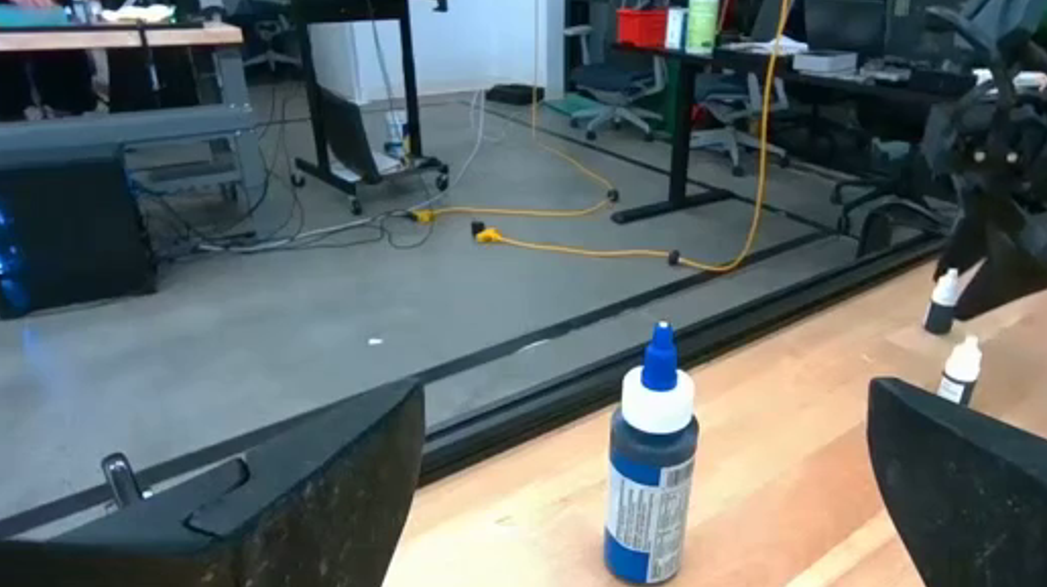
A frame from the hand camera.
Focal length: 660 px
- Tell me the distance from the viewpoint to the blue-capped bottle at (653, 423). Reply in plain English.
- The camera is 0.244 m from the blue-capped bottle at (653, 423).
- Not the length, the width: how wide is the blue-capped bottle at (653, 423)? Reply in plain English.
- Just about 0.031 m.
